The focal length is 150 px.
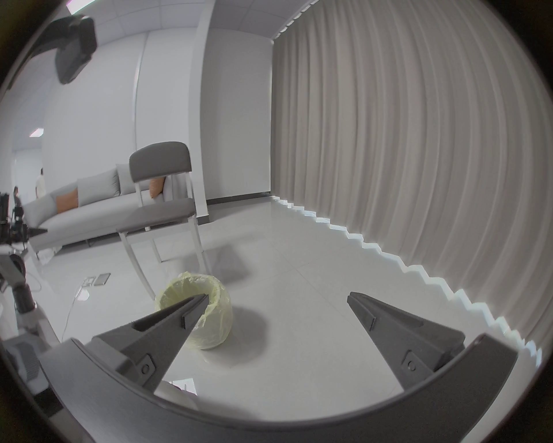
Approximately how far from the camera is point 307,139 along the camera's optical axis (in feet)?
5.30

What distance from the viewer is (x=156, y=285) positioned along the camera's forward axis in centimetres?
72.2

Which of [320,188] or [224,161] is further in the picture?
[224,161]

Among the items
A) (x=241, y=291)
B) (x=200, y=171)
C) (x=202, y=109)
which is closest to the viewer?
(x=241, y=291)

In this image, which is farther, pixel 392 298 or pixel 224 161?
pixel 224 161

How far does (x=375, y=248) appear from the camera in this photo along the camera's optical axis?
109.3 cm

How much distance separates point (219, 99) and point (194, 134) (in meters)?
1.05

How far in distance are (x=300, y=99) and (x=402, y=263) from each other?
197.9 cm

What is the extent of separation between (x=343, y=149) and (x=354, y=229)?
0.72 m

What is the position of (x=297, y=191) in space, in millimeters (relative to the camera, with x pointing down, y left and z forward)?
(-398, -279, 1905)

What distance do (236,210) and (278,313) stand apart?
1.52m

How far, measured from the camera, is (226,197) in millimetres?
2285

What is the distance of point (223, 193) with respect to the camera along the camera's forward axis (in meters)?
2.25

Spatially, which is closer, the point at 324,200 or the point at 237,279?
the point at 237,279

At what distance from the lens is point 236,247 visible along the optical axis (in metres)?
1.15

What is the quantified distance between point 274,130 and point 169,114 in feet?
5.12

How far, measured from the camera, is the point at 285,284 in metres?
0.80

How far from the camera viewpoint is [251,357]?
44.0cm

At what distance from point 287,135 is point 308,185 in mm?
804

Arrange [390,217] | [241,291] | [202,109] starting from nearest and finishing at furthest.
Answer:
[241,291]
[390,217]
[202,109]

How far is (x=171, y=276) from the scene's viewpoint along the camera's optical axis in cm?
81.5

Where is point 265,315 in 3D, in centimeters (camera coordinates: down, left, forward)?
(42.8, 4.8, 62.2)

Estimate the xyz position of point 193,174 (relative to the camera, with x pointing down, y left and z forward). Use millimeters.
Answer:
(-480, 832, 1350)
